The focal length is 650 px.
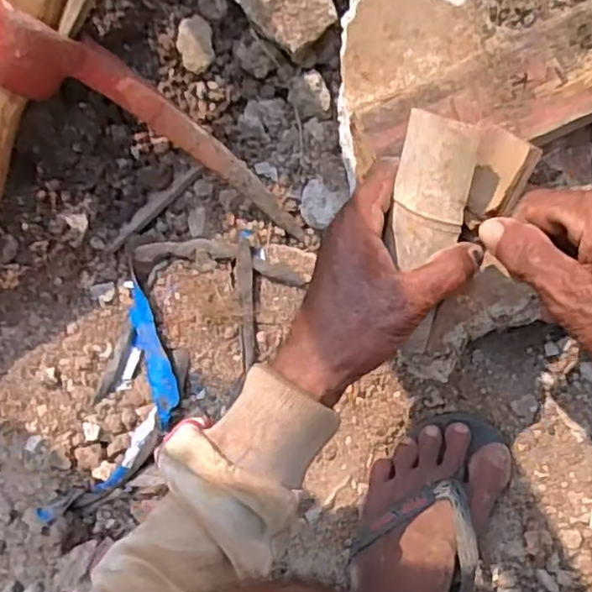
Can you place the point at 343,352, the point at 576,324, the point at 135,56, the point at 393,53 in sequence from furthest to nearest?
the point at 135,56 → the point at 393,53 → the point at 343,352 → the point at 576,324

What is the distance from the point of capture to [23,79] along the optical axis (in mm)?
477

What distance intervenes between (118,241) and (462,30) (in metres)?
0.332

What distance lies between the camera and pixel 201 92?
0.580 metres

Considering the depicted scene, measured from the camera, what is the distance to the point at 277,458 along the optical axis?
0.353m

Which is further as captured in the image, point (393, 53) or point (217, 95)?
point (217, 95)

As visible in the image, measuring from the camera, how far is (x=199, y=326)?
58.4 cm

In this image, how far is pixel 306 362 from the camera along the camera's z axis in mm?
360

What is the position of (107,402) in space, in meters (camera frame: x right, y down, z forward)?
(-0.166, 0.099, 0.601)

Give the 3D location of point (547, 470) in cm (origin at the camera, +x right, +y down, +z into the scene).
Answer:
(21.0, 14.5, 50.8)

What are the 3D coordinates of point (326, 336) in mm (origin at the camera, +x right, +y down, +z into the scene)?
(17, 23, 357)

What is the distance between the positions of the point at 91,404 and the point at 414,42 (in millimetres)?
401

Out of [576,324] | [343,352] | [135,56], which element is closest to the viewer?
[576,324]

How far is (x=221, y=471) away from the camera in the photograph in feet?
1.111

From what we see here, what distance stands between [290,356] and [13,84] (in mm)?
269

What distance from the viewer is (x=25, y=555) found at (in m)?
0.631

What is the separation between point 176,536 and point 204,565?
22mm

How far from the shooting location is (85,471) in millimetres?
605

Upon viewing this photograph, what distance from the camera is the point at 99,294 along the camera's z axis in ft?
2.008

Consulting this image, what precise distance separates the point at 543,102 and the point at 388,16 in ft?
0.463

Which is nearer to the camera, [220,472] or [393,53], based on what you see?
[220,472]

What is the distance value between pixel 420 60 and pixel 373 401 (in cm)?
26.7

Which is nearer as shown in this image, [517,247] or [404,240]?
[517,247]
